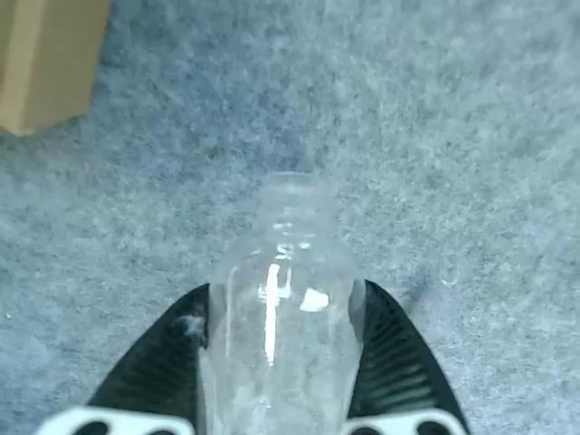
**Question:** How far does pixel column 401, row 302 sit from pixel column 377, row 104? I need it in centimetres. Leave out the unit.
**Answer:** 8.0

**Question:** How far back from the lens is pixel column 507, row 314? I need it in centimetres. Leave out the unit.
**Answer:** 17.1

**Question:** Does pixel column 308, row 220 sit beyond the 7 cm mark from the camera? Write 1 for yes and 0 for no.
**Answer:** 1

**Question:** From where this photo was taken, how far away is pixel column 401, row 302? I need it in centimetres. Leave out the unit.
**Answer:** 16.8

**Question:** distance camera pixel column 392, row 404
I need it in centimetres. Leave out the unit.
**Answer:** 8.0

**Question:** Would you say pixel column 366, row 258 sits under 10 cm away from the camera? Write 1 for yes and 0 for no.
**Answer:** 0

